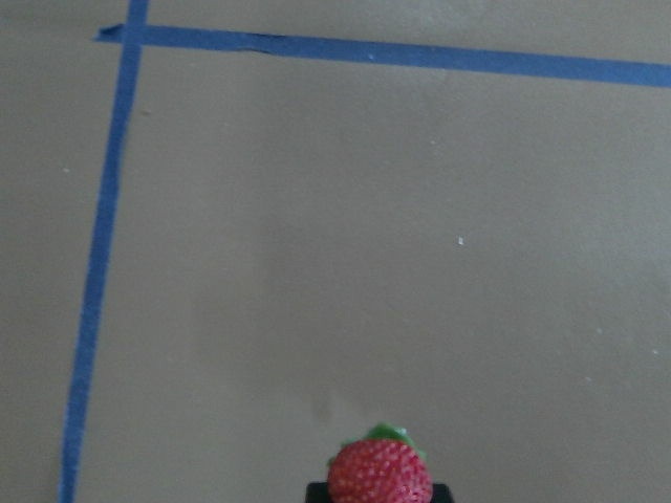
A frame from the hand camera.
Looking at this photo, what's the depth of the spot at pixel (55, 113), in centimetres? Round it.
23
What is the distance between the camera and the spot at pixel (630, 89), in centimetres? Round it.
21
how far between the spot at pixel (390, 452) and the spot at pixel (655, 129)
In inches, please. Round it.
7
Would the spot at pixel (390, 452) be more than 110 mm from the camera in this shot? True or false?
True
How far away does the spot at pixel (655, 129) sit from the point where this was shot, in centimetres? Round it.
21
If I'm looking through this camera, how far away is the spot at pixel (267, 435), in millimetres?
211
